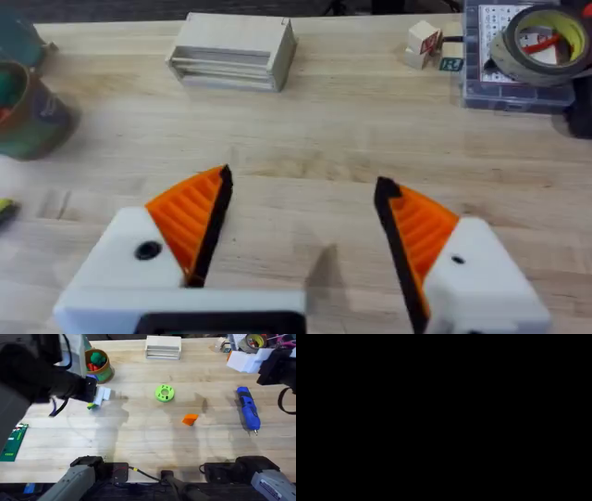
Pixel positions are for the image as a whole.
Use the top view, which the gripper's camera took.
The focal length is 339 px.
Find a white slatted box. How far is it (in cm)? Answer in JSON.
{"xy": [233, 50], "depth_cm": 52.9}
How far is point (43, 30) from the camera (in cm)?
71.2
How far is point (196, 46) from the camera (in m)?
0.543
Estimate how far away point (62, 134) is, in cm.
56.7
